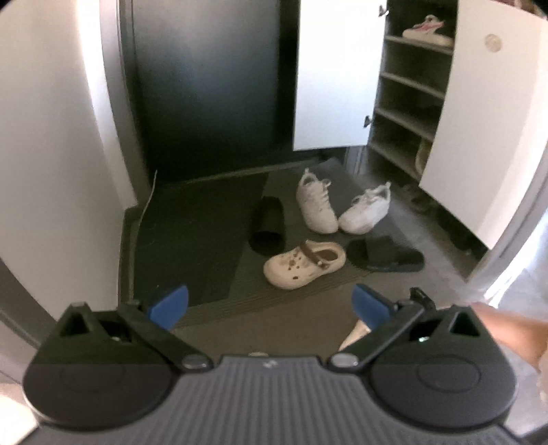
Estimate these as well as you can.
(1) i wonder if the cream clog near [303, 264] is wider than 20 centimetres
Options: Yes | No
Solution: No
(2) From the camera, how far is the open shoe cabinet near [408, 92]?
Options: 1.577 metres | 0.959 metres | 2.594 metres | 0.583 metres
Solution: 0.959 metres
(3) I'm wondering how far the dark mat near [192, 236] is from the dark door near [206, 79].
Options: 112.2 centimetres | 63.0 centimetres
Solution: 63.0 centimetres
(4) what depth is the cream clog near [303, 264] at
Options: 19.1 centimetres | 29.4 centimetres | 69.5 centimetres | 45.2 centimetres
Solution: 69.5 centimetres
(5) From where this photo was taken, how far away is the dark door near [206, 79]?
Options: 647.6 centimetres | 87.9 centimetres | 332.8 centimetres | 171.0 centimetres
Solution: 87.9 centimetres
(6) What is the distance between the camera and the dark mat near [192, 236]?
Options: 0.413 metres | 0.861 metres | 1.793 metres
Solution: 0.861 metres
